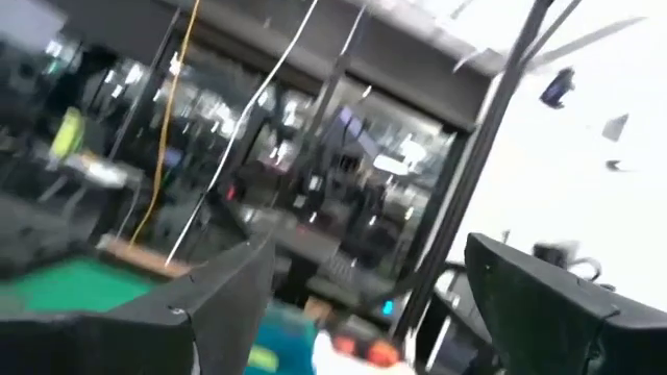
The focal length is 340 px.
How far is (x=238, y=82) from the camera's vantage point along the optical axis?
10.674 feet

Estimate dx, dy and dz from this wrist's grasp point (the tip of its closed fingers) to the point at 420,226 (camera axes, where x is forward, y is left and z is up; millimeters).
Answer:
(3447, -874, -355)

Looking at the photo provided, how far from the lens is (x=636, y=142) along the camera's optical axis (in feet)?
10.432

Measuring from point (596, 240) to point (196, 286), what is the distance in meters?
3.925

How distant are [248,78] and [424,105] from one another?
5.961ft

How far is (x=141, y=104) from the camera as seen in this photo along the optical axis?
300.0 centimetres

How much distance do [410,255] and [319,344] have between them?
3.077 m

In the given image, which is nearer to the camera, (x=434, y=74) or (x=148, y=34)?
(x=148, y=34)

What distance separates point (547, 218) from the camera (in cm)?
336.6

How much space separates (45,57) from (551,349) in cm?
376.8

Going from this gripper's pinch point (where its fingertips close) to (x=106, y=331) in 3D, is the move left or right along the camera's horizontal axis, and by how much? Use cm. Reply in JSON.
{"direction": "left", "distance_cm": 4.0}

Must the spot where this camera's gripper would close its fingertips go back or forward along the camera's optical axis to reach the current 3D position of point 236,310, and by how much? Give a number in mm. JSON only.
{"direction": "back", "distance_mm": 28}

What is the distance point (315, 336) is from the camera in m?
0.637

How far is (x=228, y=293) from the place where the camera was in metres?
0.077

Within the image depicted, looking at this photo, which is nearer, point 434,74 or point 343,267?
point 343,267

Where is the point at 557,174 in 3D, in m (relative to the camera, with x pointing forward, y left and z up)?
(3.429, -2.259, 0.171)

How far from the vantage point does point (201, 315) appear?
0.065 m

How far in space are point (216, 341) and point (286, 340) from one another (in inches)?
22.73

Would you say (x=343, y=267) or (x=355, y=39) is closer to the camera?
(x=343, y=267)

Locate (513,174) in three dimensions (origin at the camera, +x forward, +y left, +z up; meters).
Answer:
(3.547, -1.866, 0.176)

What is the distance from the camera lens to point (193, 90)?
10.381 feet

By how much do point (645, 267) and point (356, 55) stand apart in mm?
3204

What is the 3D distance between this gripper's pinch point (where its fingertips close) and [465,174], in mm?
797

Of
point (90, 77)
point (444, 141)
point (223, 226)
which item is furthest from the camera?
point (444, 141)

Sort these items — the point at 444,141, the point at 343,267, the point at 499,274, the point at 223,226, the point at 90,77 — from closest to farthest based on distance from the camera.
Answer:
the point at 499,274
the point at 223,226
the point at 343,267
the point at 90,77
the point at 444,141

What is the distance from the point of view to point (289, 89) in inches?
134.60

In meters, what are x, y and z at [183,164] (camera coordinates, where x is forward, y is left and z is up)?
(3.155, 1.433, 0.254)
